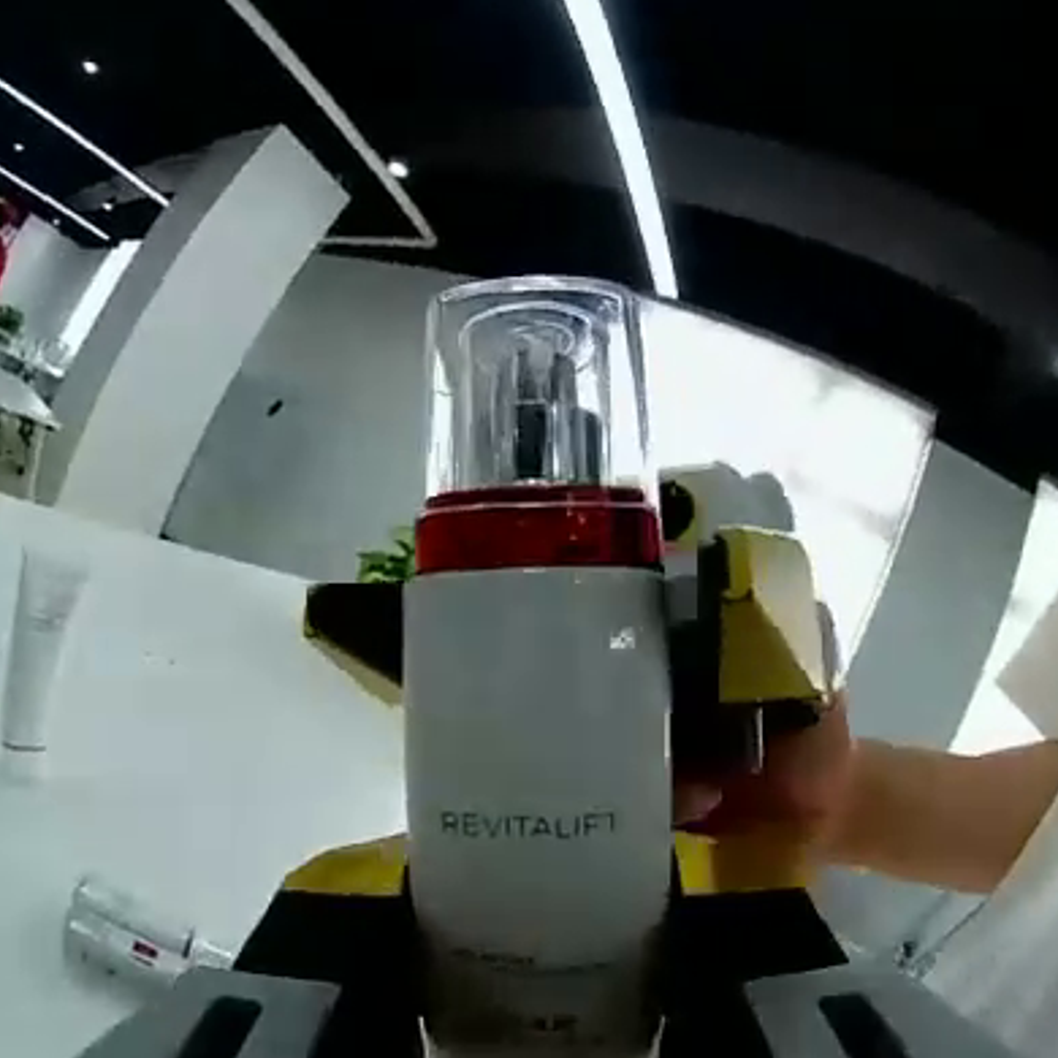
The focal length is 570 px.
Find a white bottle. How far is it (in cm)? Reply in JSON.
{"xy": [535, 614], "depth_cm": 7.5}
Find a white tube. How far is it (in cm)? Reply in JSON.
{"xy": [52, 581], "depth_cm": 29.5}
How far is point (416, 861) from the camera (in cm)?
7.8
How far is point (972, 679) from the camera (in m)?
2.041
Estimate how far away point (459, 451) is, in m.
0.086
